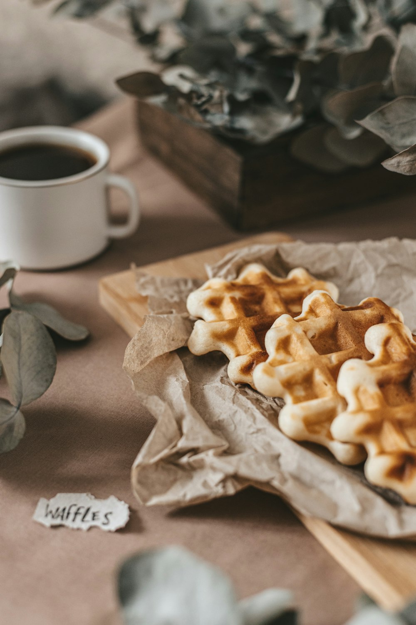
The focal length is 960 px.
Operator: Can the hand, opened 0.59 in, get around the mug handle at pixel (x=133, y=207)? (yes/no)
Robot: No.
Operator: Which is farther from the spot the photo was taken from, the mug handle at pixel (x=133, y=207) or the eucalyptus leaf at pixel (x=50, y=318)? Answer in a sentence.
Robot: The mug handle is further away.
Operator: How long would the mug handle at pixel (x=133, y=207) be if I held it up to a ruler? Answer in a sentence.
Robot: It's about 1.9 in long.
